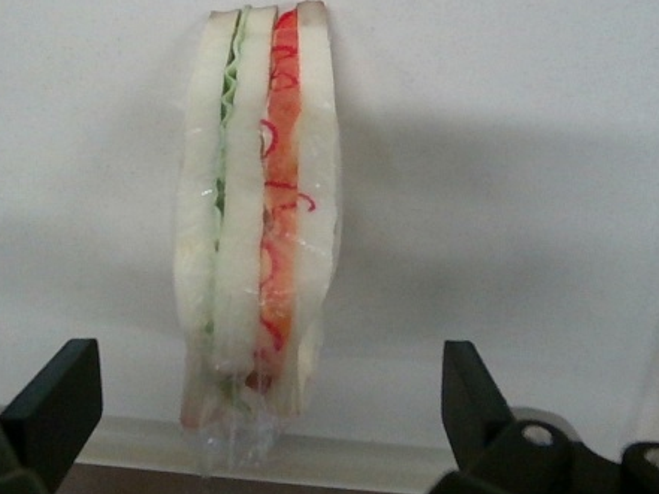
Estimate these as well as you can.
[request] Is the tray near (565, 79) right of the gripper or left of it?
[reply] right
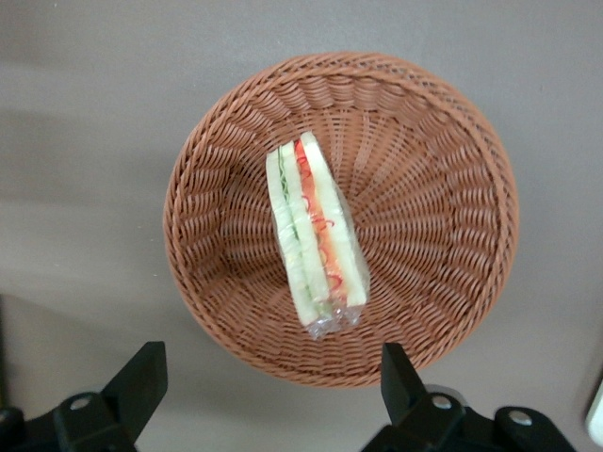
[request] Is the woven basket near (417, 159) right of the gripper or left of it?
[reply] right
